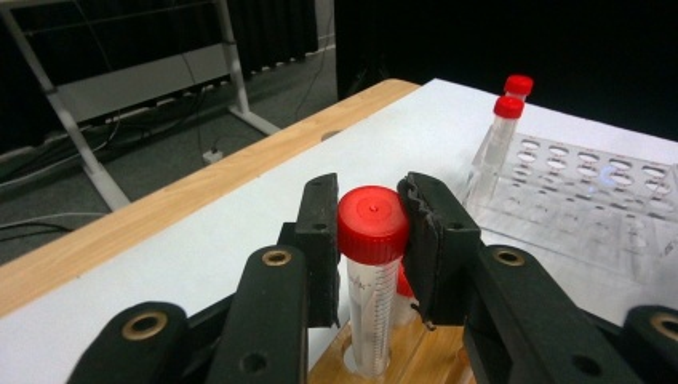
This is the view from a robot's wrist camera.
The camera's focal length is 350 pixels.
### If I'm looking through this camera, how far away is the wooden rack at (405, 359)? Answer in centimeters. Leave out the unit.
16

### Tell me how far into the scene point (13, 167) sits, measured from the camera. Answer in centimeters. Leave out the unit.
156

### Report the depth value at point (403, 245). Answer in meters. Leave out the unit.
0.09

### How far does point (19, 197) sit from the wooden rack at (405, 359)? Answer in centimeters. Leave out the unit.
182

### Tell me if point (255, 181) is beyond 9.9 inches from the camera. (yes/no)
Yes.

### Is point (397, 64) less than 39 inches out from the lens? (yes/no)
No.

